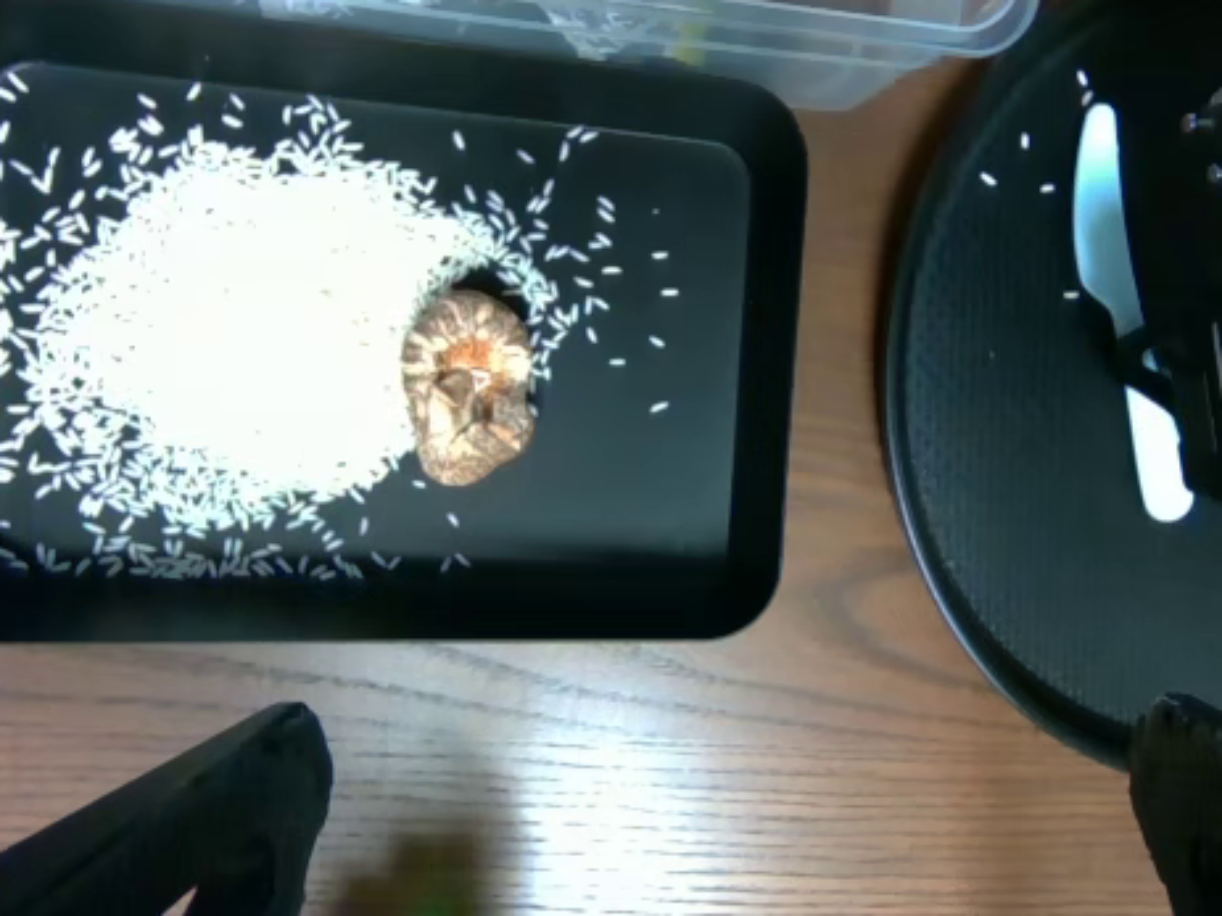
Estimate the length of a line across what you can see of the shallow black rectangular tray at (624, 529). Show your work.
Real size ≈ 19.4 cm
Edge pixels: (343, 32), (343, 637)
Size in the image = 637 - 32 = 605 px
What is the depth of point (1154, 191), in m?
0.353
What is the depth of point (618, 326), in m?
0.314
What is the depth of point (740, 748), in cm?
34.2
